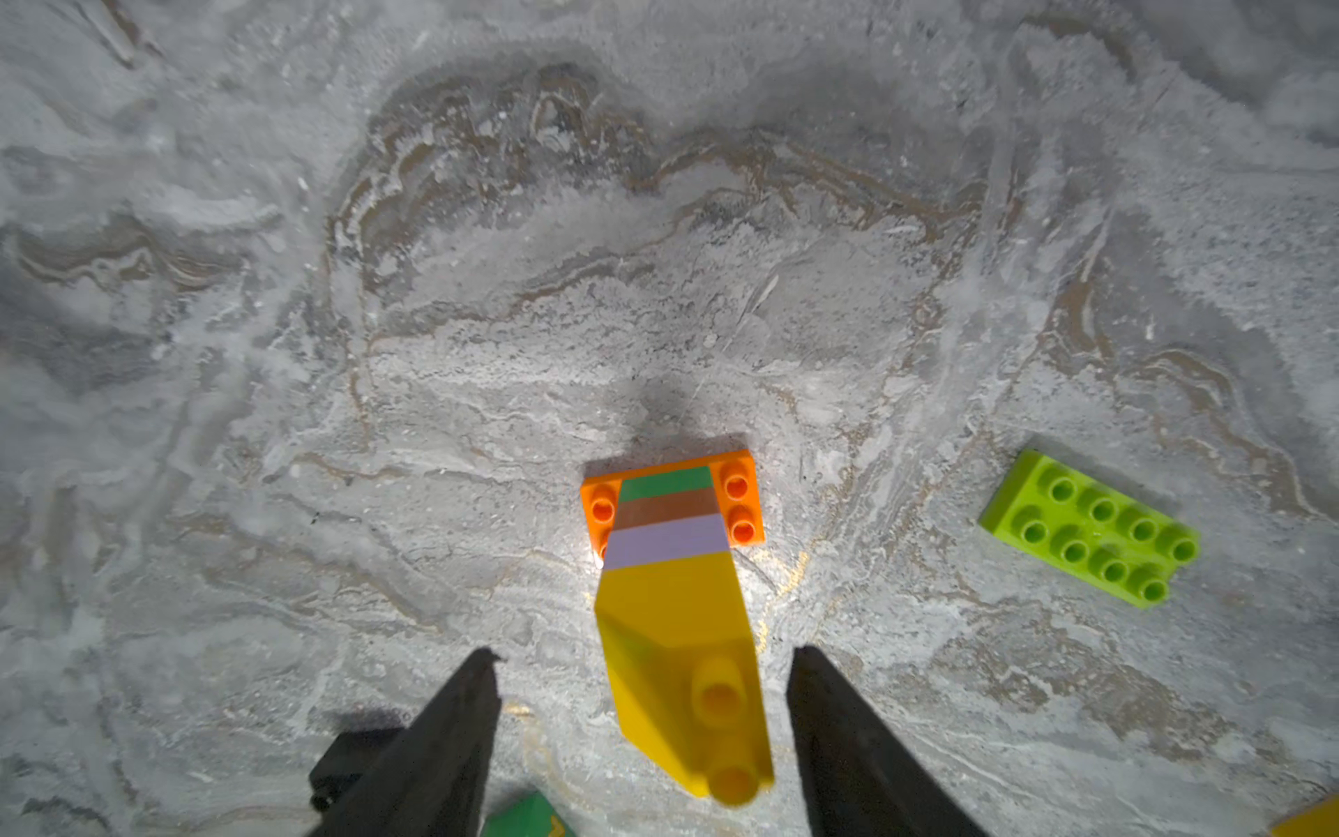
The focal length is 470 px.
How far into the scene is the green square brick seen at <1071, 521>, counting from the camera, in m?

The depth is 0.167 meters.

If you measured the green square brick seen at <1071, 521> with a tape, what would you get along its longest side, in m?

It measures roughly 0.067 meters.

